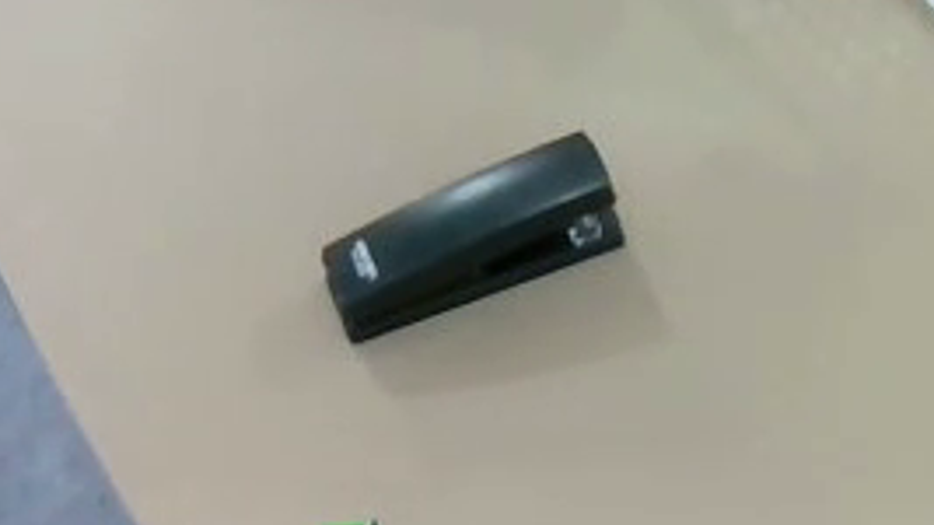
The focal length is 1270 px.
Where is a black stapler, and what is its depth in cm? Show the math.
Location: (529, 215)
Endpoints: (328, 288), (611, 185)
Apparent size = sqrt((611 - 328)**2 + (288 - 185)**2) = 301 px
Actual size ~ 11.5 cm
Distance from the camera = focal length * actual size / apparent size = 1270 * 11.5 / 301 = 48.5 cm
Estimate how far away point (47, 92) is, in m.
0.537
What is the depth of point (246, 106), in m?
0.543
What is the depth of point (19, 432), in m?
1.348
